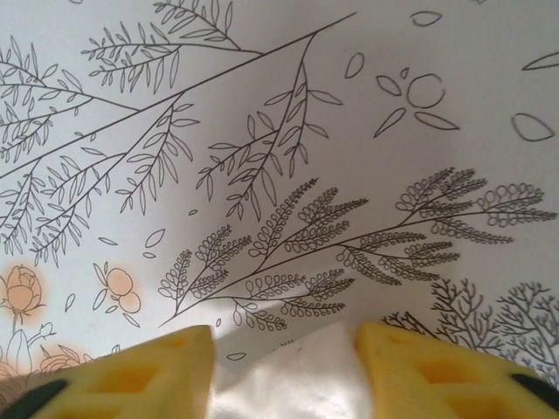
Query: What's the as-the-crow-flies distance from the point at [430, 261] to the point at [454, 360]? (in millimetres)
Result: 24 millimetres
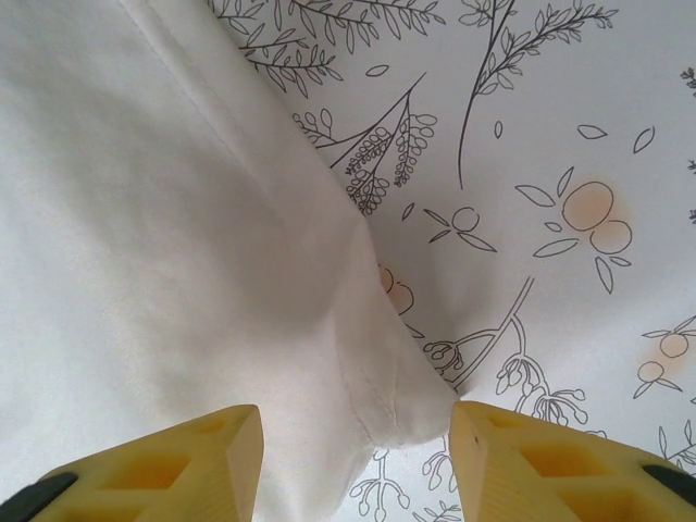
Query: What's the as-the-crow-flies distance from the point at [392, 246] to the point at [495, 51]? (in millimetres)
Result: 54 millimetres
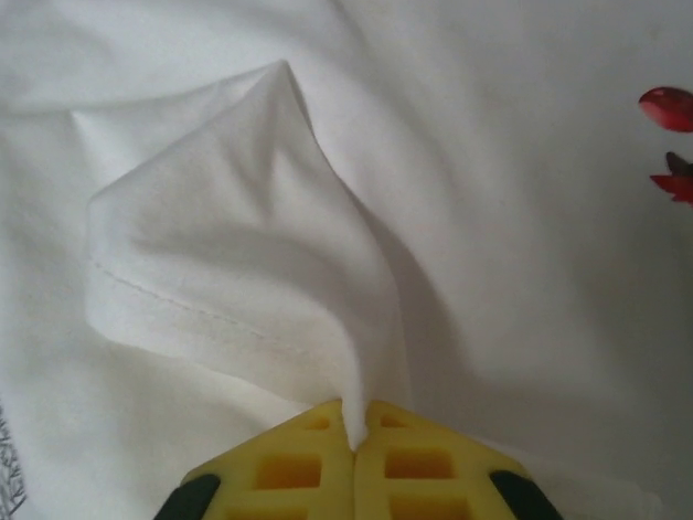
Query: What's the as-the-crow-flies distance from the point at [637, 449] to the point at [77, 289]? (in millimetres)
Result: 152 millimetres
